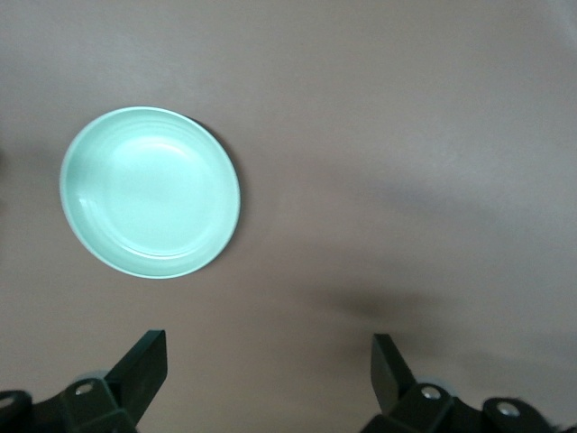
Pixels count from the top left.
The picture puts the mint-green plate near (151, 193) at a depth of 41.6 cm.
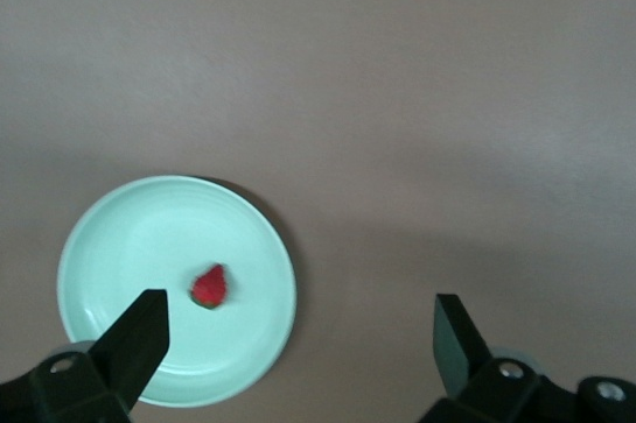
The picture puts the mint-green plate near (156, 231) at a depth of 39.6 cm.
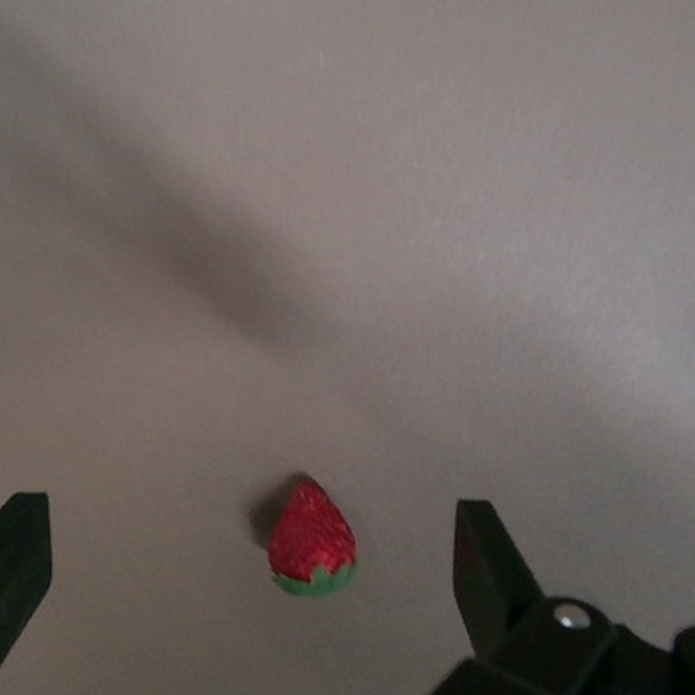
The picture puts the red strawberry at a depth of 23.1 cm.
